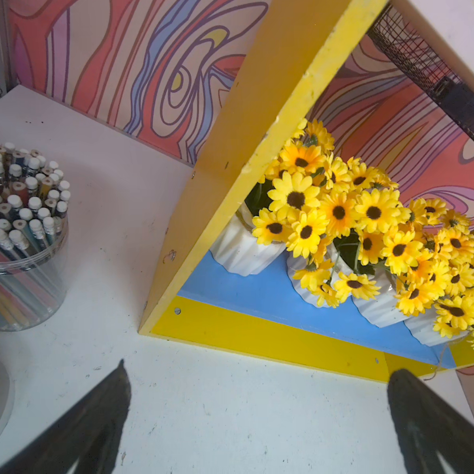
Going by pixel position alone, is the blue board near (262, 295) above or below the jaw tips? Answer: above
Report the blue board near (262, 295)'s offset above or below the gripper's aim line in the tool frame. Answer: 11.9 cm down
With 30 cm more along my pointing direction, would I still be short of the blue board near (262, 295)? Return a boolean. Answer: false
